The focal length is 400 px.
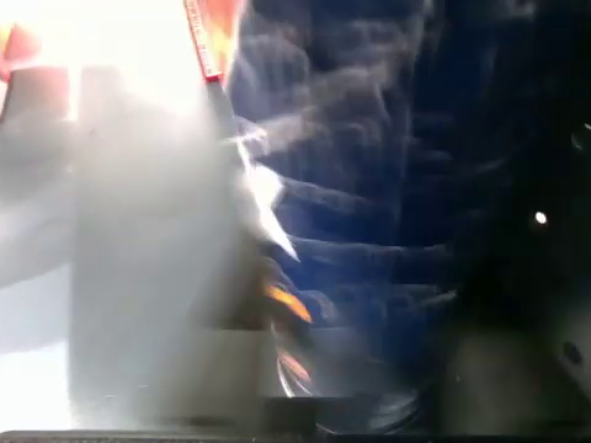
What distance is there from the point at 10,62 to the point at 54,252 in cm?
26.1

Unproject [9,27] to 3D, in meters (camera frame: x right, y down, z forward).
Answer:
(-0.292, -0.199, 0.443)

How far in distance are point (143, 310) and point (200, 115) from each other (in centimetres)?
17.5

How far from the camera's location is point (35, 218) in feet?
0.846

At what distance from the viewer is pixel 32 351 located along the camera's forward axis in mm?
200

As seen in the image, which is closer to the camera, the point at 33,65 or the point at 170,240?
the point at 170,240

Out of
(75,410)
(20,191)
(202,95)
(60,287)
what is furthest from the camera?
(202,95)

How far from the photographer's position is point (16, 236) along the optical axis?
0.248m

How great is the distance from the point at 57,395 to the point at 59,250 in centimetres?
8.6

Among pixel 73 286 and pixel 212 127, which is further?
pixel 212 127

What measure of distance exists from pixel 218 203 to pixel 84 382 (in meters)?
0.118

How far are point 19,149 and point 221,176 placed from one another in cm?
15.0

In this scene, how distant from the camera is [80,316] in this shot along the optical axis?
0.691 feet

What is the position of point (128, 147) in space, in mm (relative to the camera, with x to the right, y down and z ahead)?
(-119, -54, 302)

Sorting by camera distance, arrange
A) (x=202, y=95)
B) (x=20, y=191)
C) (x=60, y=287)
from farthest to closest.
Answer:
(x=202, y=95), (x=20, y=191), (x=60, y=287)

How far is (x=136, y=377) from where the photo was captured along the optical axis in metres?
0.189

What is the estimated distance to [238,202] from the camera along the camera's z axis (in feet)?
0.843

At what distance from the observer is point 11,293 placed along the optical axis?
0.222m

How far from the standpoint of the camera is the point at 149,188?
0.891 ft

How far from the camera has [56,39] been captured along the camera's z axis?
429mm

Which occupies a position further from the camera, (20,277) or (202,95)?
(202,95)

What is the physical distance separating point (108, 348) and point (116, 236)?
2.78 inches

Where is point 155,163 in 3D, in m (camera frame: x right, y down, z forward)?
(-0.096, -0.040, 0.289)
